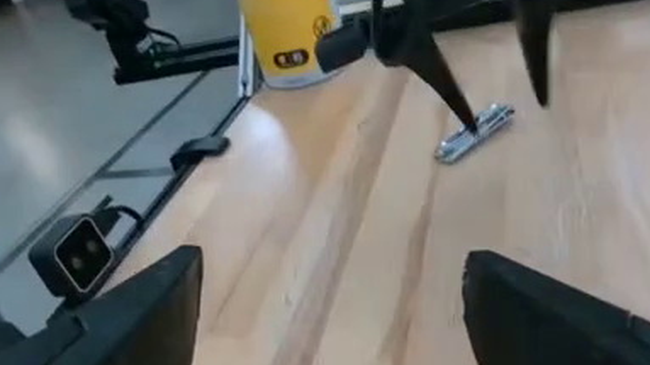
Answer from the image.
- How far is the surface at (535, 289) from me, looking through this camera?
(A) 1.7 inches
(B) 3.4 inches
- B
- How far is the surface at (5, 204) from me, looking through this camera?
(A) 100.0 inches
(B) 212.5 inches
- A
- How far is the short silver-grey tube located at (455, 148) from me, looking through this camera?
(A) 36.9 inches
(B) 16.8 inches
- B
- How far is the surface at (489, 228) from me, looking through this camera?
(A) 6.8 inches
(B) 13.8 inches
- B
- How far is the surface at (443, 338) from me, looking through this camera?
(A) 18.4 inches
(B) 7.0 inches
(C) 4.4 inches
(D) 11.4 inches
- D
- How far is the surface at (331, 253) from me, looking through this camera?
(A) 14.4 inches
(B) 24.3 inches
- A
